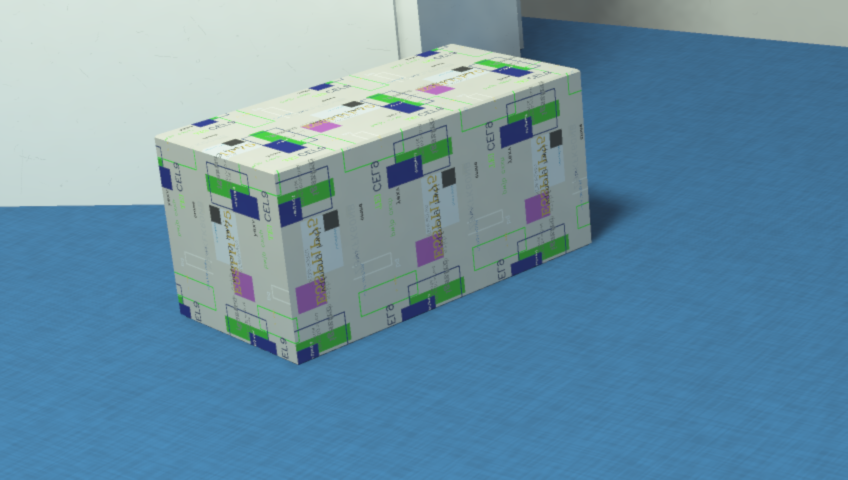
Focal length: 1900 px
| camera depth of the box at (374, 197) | 24.3 inches |
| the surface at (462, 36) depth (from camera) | 31.8 inches |
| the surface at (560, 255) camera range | 26.8 inches |
